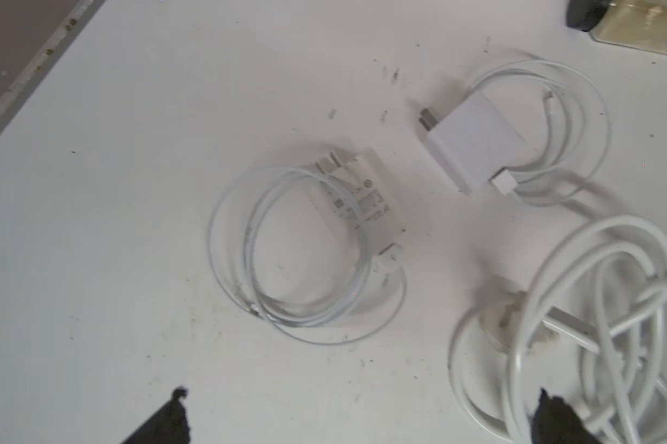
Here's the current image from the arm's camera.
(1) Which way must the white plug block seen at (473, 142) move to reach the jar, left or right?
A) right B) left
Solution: A)
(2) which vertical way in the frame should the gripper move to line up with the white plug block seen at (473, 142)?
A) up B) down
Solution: A)
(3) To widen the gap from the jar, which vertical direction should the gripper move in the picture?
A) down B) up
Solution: A)
